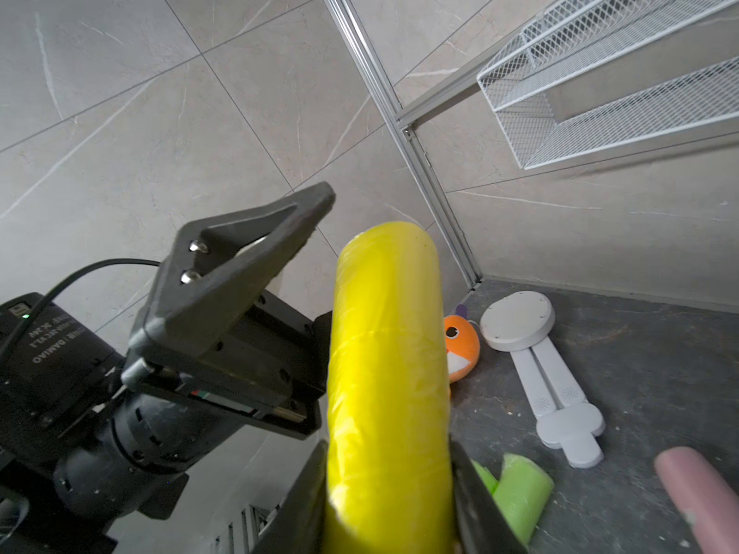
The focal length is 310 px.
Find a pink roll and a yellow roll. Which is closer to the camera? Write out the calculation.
Pink roll: at (729, 529), depth ≈ 25.4 cm
Yellow roll: at (390, 481), depth ≈ 6.8 cm
Depths: 6.8 < 25.4
Answer: yellow roll
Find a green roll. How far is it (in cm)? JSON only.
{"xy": [525, 485], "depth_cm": 35.3}
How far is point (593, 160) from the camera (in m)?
0.469
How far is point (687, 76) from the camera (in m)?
0.331
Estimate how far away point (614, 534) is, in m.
0.317
